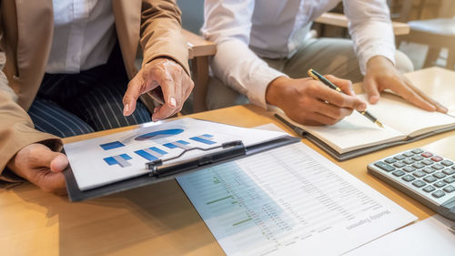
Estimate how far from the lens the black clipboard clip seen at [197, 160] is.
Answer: 14.9 in
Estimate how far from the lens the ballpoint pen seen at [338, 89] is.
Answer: 23.1 in
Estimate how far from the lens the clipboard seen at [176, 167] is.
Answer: 14.7 in
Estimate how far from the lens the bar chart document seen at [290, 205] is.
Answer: 17.8 in
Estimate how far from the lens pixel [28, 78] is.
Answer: 24.8 in
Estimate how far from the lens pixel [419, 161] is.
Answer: 19.8 in
